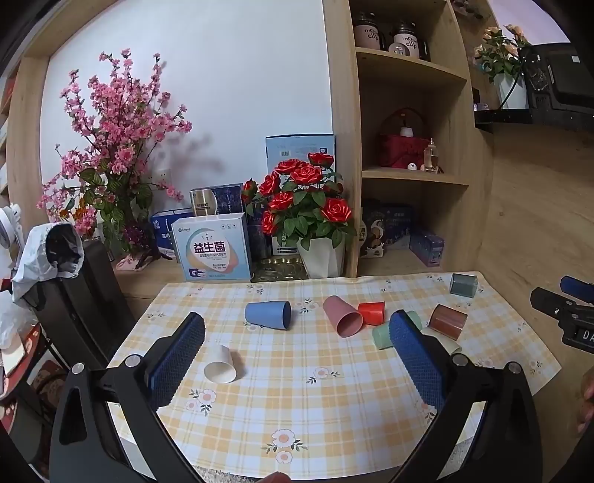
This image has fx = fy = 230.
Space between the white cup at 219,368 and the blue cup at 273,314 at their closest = 4.7 in
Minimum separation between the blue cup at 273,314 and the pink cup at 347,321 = 3.4 in
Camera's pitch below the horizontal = 22°
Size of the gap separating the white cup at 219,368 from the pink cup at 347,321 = 9.4 in
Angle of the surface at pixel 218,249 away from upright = 1°
